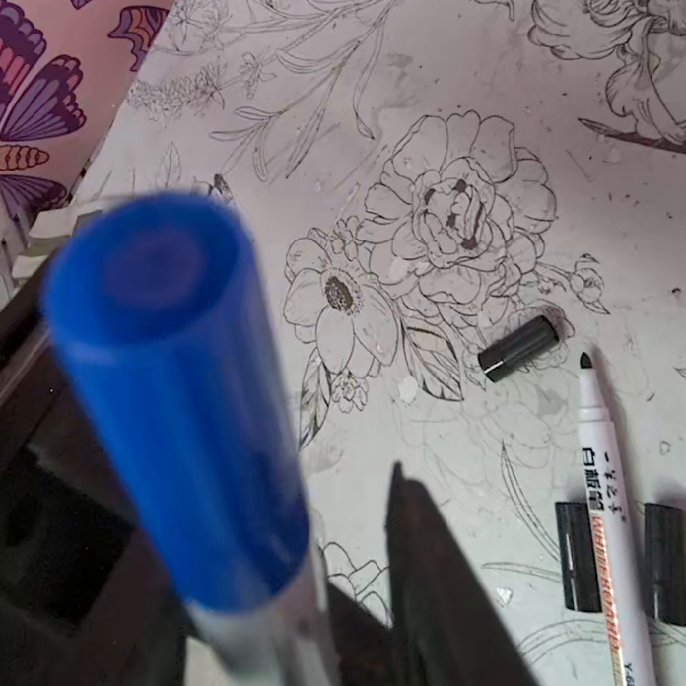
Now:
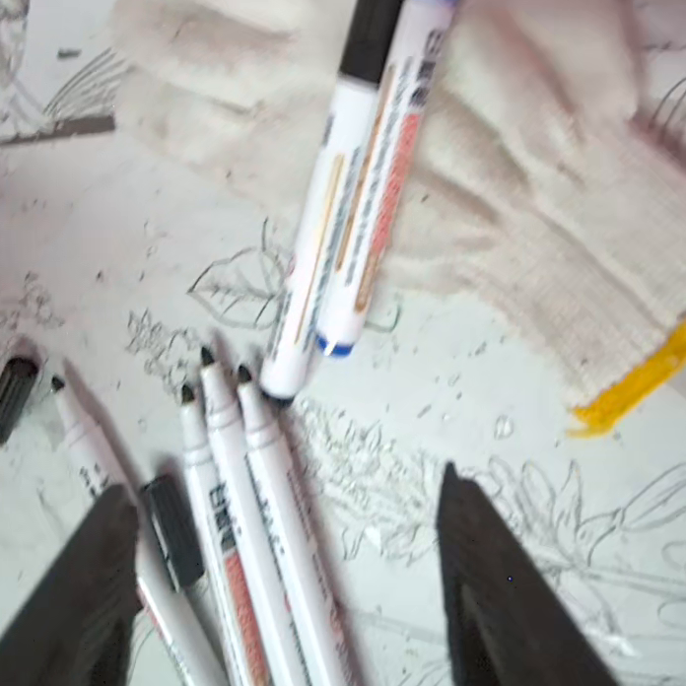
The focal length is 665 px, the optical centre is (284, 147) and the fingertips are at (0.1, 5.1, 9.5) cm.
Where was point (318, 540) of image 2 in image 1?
out of view
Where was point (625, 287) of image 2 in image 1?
out of view
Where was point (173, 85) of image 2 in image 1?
out of view
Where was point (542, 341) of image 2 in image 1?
out of view
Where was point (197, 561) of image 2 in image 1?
[683, 608]
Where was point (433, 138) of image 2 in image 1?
out of view
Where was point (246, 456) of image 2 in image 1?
out of view
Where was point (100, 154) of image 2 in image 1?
out of view
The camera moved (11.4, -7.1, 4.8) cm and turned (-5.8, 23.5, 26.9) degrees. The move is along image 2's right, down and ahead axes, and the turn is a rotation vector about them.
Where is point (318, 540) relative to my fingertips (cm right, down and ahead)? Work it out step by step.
Match in image 1: out of view, so can't triangulate
Estimated depth ~ 22.7 cm
Right of the camera ~ 1.2 cm
Down from the camera ~ 12.5 cm
From the fingertips = (right, down, depth) - fingertips = (1.2, 12.5, 22.7) - (0.1, 5.1, 9.5) = (1.1, 7.4, 13.2) cm
Would closing now pinch that exact spot? no
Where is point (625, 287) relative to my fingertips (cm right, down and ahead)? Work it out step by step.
Match in image 1: out of view, so can't triangulate
Estimated depth ~ 17.6 cm
Right of the camera ~ 9.0 cm
Down from the camera ~ 3.5 cm
From the fingertips = (right, down, depth) - fingertips = (9.0, 3.5, 17.6) - (0.1, 5.1, 9.5) = (8.9, -1.6, 8.1) cm
Would closing now pinch that exact spot? no
